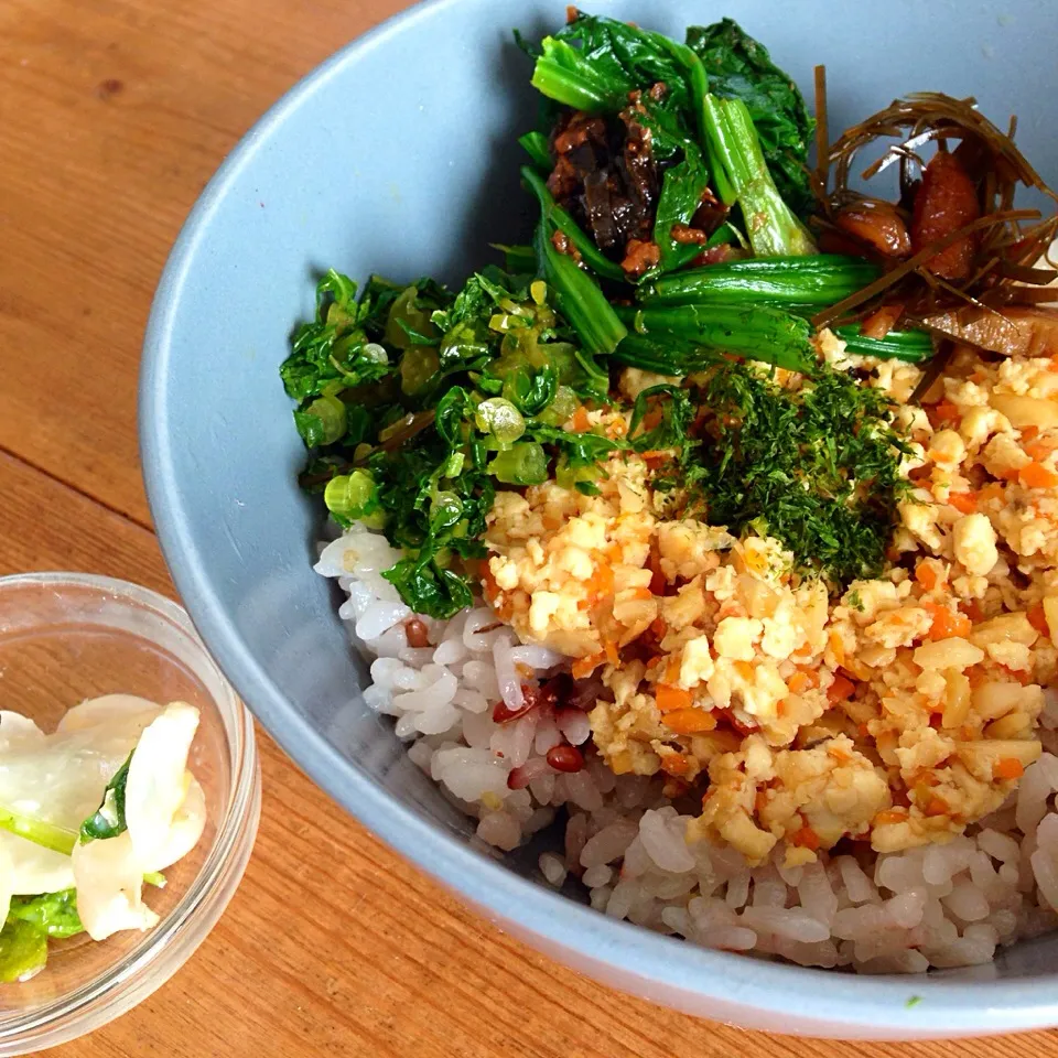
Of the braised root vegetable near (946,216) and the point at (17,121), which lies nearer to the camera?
The braised root vegetable near (946,216).
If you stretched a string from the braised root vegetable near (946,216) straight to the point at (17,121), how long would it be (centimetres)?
Approximately 20.2 cm.
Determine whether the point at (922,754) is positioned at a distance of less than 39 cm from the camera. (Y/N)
Y.
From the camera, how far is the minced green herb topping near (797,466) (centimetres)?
Approximately 26.2 cm.
